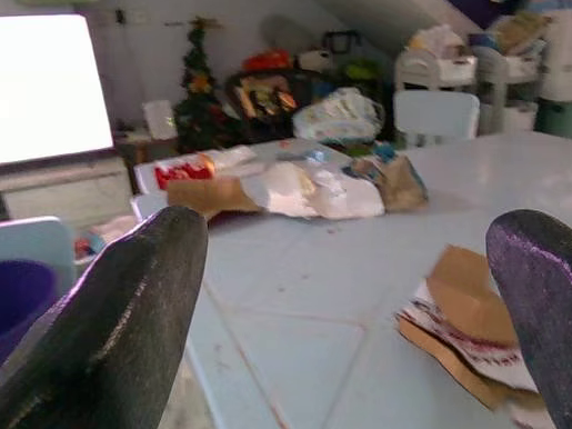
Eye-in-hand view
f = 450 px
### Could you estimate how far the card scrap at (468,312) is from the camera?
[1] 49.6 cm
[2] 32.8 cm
[2]

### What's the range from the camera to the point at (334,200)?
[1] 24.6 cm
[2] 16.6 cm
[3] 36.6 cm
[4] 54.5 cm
[4]

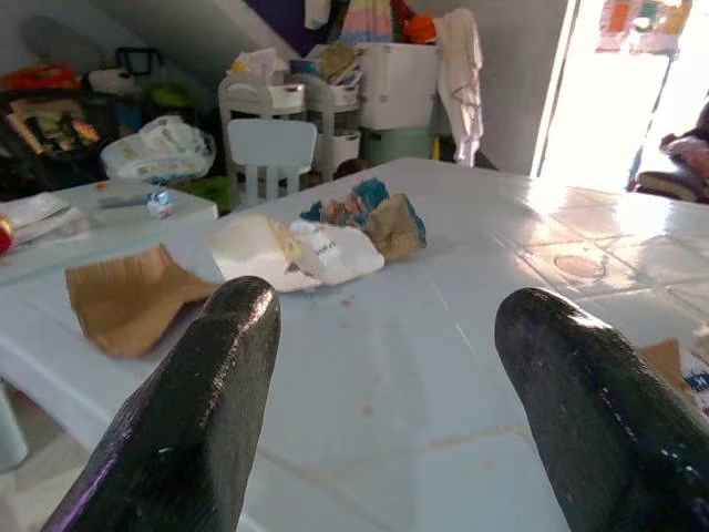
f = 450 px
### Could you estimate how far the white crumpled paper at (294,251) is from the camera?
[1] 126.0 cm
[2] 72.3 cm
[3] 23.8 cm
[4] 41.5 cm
[4]

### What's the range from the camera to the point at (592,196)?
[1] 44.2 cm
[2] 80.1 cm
[2]

